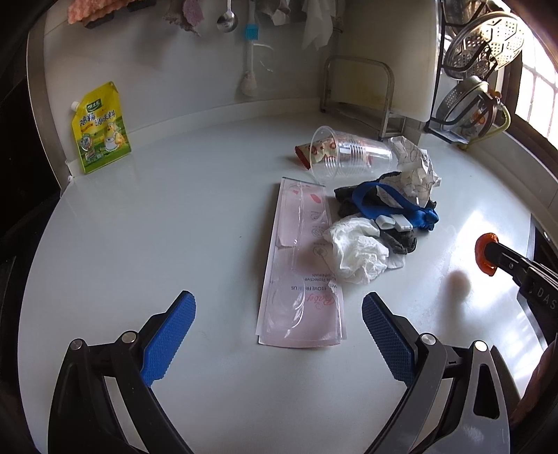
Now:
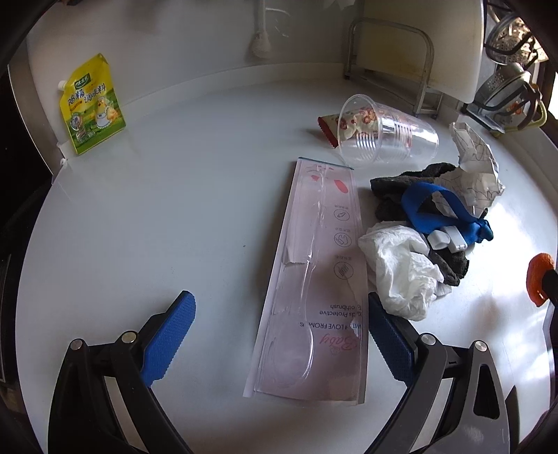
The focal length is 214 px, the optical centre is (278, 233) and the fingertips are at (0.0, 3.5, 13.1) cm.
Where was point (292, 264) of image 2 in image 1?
[283, 247]
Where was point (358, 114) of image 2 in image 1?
[326, 142]
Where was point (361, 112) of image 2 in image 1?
[328, 140]
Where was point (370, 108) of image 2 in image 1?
[332, 136]
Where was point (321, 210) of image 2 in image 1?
[301, 213]
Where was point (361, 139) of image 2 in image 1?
[328, 161]
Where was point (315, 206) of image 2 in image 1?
[297, 210]
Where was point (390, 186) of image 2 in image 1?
[347, 191]
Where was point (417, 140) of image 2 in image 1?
[376, 158]
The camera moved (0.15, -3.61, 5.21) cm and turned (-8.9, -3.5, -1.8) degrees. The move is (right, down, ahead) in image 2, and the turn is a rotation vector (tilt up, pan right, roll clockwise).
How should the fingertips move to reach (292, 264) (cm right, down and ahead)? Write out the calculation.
In image 1: (283, 247)
Lens distortion: small
Corrected for the turn = (283, 247) rotated by (8.9, 3.5, 1.8) degrees = (296, 214)
Shift in y = 214 - 264 = -50 px
Pixels from centre = 214 - 233 = -19 px
Depth = (focal length * move down - pixels from centre * move ahead) / shift = (214 * (-3.61) - (-19) * 5.21) / (-50) = (-772.54 - (-98.99)) / (-50) = -673.55 / (-50) = 13.5 cm
Right of the camera = (x - centre x) * depth / focal length = (292 - 278) * 13.5 / 214 = 0.9 cm
Down from the camera = (y - centre y) * depth / focal length = (264 - 233) * 13.5 / 214 = 2.0 cm
From the fingertips = (right, down, depth) - fingertips = (0.9, 2.0, 13.5) - (0.0, 3.5, 13.1) = (0.9, -1.5, 0.4) cm
Between the fingers? maybe
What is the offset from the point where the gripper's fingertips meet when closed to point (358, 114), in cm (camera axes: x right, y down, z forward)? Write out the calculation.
In image 1: (326, 142)
Lens distortion: too large to triangulate
Depth by eye ≈ 18.6 cm
Right of the camera ≈ 8.3 cm
Down from the camera ≈ -12.3 cm
From the fingertips = (right, down, depth) - fingertips = (8.3, -12.3, 18.6) - (0.0, 3.5, 13.1) = (8.3, -15.8, 5.5) cm
Between the fingers? no
